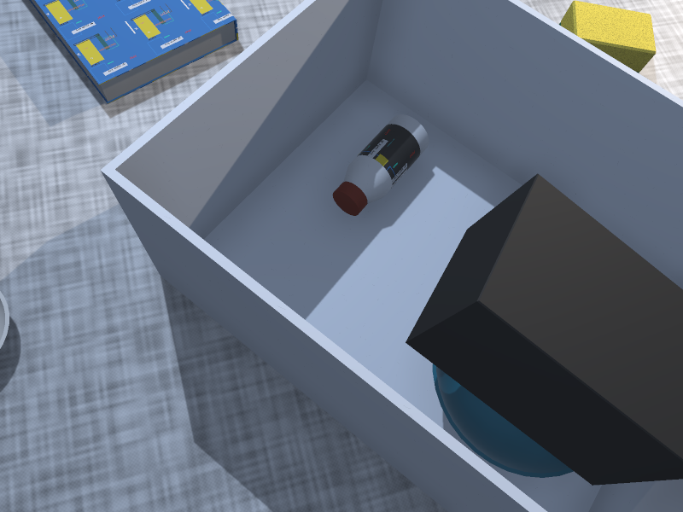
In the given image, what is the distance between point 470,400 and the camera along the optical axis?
17.62 inches

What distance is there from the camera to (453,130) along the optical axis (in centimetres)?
54.8

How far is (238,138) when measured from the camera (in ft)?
1.379

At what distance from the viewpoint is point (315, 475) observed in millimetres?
420

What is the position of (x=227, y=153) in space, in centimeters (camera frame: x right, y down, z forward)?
(-8.8, -8.0, 42.0)

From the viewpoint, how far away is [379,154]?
1.598ft

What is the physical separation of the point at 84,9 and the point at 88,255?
0.258 metres

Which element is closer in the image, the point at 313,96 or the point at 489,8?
the point at 489,8

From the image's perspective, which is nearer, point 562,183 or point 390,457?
point 390,457

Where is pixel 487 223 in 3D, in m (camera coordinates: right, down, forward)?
(0.104, -0.023, 0.383)

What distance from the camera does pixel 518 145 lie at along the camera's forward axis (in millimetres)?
507

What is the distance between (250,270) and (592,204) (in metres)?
0.319

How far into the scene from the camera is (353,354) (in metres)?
0.458

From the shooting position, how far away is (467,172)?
0.542 m

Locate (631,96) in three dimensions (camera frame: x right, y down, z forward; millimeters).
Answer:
(214, -117, 400)

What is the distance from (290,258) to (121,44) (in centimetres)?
27.2

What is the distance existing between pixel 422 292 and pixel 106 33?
1.302ft

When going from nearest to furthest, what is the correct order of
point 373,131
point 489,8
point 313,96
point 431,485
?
point 431,485, point 489,8, point 313,96, point 373,131

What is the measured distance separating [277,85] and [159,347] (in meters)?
0.232

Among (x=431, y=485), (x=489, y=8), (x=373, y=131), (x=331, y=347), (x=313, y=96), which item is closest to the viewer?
(x=331, y=347)

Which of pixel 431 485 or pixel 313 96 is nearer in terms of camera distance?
pixel 431 485

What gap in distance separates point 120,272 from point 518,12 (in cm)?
38.4

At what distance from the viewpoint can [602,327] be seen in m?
0.321
